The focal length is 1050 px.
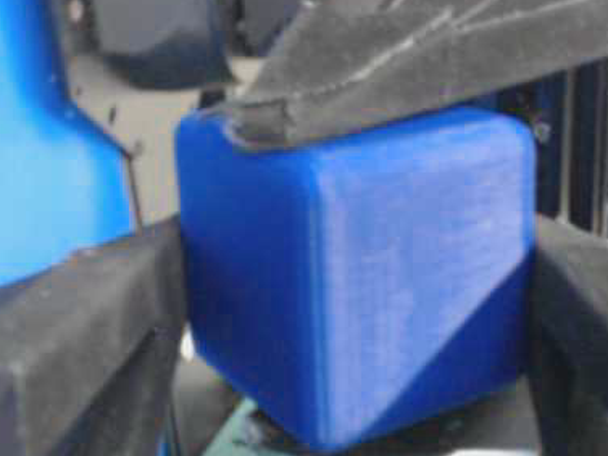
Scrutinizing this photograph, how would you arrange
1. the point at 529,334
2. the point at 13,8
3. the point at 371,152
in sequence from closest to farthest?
the point at 371,152
the point at 529,334
the point at 13,8

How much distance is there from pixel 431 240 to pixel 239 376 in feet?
0.11

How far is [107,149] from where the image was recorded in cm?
63.6

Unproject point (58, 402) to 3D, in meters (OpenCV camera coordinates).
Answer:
(-0.024, 0.017, 0.103)

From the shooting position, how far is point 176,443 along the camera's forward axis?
0.74 meters

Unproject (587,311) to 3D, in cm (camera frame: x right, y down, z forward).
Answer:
(3.0, 0.9, 11.2)

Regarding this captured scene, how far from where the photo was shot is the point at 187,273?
14.7 cm

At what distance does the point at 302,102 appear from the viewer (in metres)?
0.12

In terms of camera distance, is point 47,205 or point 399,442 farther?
point 47,205

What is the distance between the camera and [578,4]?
14.1cm

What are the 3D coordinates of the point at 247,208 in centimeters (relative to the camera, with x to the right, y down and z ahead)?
(-0.7, -0.2, 12.4)

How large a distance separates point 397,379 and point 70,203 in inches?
19.79

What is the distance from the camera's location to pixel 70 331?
10.5 cm

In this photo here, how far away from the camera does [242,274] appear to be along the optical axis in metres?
0.13

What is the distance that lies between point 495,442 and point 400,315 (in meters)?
0.04

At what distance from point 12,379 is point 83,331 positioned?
1.6 cm

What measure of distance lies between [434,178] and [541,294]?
0.95 inches

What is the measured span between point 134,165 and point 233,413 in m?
0.26

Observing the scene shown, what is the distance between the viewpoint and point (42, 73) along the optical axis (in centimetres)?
57.7

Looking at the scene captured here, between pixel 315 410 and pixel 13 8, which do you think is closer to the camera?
pixel 315 410

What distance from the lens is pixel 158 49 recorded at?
596 mm

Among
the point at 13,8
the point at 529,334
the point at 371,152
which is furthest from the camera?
the point at 13,8
